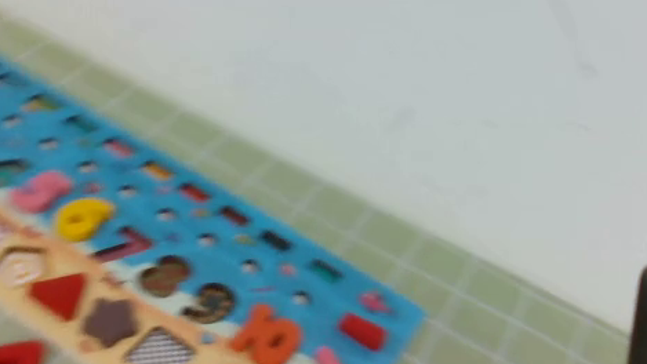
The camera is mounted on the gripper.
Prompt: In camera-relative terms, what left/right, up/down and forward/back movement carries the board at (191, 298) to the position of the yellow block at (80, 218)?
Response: left by 8.5 centimeters, up by 5.1 centimeters, forward by 3.0 centimeters

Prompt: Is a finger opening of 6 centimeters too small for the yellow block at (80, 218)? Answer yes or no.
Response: no

